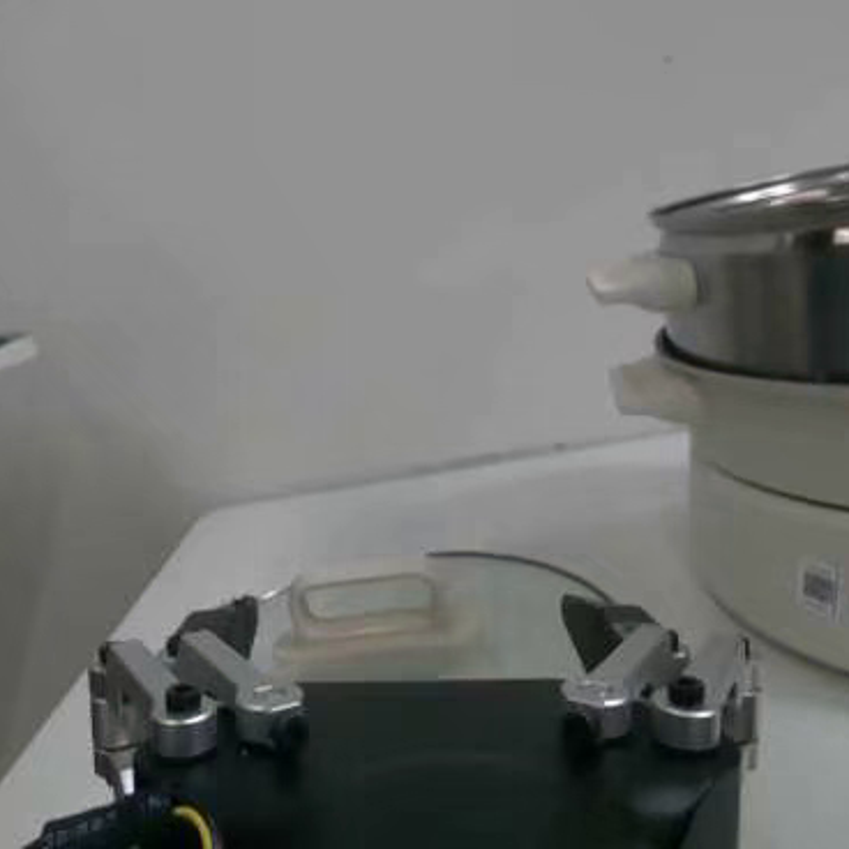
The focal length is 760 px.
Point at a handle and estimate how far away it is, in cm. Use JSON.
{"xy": [654, 282], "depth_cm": 37.5}
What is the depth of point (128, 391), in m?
0.755
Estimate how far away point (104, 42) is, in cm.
66.6
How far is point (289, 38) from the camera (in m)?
0.652
